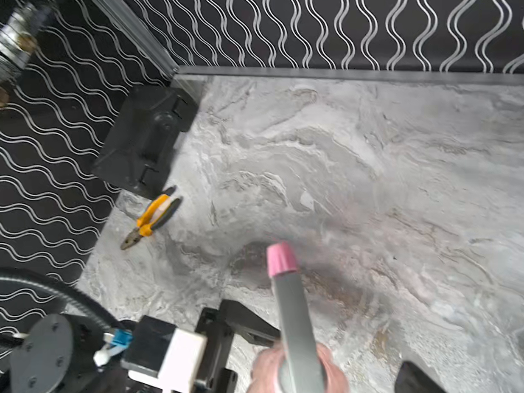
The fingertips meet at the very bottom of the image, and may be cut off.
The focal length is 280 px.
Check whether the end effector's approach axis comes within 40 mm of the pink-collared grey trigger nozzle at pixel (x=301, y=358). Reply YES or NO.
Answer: YES
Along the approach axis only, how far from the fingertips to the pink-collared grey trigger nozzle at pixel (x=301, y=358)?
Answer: 2 cm
